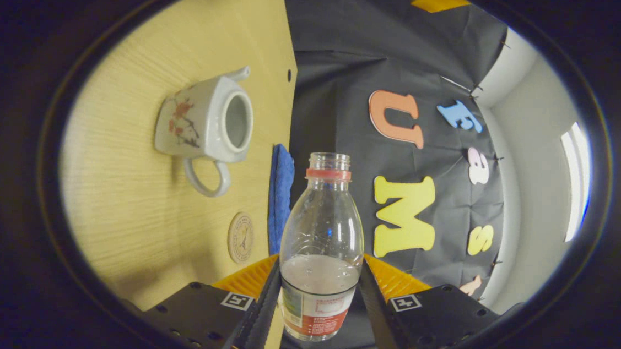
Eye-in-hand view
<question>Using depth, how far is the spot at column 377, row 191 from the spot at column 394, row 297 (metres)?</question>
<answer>0.638</answer>
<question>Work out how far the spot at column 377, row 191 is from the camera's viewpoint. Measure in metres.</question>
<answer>0.662</answer>
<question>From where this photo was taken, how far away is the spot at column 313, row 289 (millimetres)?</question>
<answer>90</answer>
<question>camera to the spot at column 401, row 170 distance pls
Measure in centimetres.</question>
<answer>69.1</answer>
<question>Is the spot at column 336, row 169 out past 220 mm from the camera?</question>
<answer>no</answer>
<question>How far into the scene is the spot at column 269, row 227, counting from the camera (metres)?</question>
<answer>0.414</answer>
